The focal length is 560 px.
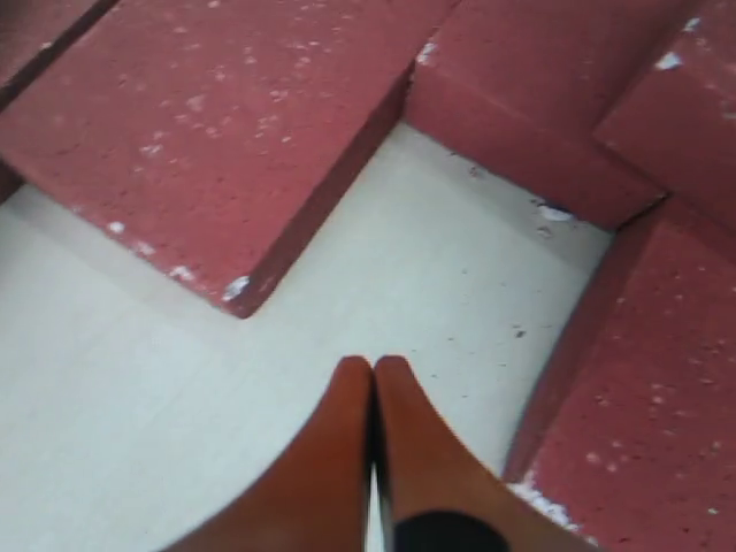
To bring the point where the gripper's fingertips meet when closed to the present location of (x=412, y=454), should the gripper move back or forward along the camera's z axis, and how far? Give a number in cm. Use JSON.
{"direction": "back", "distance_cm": 4.1}

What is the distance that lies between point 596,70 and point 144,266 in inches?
8.48

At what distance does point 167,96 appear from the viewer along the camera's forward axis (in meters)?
0.227

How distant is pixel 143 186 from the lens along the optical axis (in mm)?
212

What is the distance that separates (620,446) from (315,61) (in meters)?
0.186

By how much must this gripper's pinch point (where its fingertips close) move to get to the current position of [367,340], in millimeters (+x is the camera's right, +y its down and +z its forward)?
(-1, 8, 128)

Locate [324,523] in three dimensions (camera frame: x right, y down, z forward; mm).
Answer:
(-4, 30, 62)

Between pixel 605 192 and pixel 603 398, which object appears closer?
pixel 603 398

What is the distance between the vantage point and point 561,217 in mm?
275

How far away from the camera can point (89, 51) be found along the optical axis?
0.760 feet

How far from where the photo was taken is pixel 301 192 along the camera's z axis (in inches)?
8.51

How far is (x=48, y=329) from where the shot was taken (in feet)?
0.792

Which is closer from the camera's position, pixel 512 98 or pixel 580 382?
pixel 580 382

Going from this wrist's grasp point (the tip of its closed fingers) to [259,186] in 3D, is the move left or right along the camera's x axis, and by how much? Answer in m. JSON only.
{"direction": "left", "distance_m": 0.042}

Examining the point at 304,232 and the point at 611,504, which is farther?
the point at 304,232

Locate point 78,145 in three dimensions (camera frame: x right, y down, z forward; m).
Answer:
(-0.109, -0.040, 0.216)

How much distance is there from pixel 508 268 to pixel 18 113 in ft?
0.701

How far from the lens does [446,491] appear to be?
0.228 ft

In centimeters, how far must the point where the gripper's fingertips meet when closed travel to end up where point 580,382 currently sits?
11.2

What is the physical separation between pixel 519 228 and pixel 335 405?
0.199 metres

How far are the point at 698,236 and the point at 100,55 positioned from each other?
0.816 ft

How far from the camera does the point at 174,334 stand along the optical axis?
0.797 feet

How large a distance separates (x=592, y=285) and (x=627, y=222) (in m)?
0.033

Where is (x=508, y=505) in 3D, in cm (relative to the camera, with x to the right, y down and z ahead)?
(1.7, 3.0, 6.6)

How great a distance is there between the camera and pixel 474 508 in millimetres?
65
